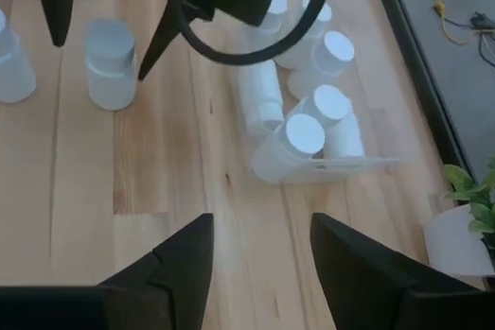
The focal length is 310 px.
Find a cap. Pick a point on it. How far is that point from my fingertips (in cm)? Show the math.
Where the fingertips would meet: at (263, 224), depth ≈ 10.9 cm
Cap: at (110, 38), depth ≈ 22.3 cm
Ahead = object depth - fingertip depth = 22.3 - 10.9 = 11.4 cm
Right of the fingertips ≈ -10.1 cm
Down from the fingertips ≈ -11.7 cm
Total distance = √(ahead² + right² + down²) = √(11.4² + (-10.1)² + (-11.7)²) = 19.2 cm
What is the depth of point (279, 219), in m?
0.294
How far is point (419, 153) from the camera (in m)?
0.390
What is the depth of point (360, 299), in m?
0.072
